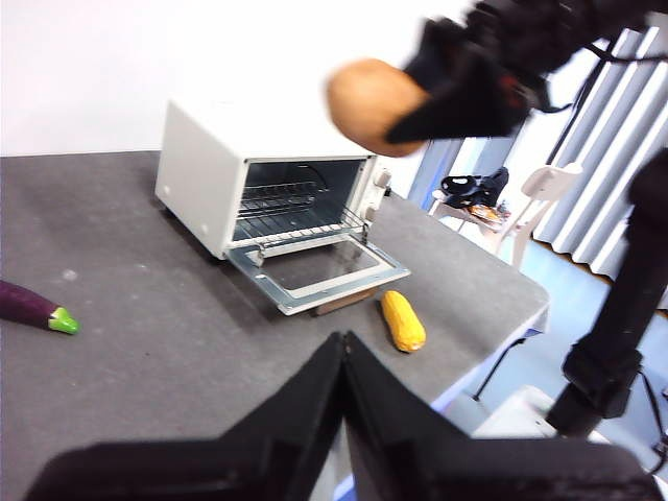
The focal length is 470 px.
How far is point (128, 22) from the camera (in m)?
0.825
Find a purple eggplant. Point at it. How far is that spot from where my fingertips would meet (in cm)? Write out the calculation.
Where the fingertips would meet: at (345, 364), depth: about 12.3 cm
Purple eggplant: at (24, 307), depth: about 52.5 cm
Forward = object depth - fingertip depth = 52.5 - 12.3 = 40.2 cm
Right of the fingertips: about -35.1 cm
Down from the fingertips: about 3.3 cm
Total distance = sqrt(forward^2 + right^2 + down^2) = sqrt(40.2^2 + (-35.1)^2 + 3.3^2) = 53.5 cm
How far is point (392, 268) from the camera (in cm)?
82.4
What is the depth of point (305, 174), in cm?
91.2
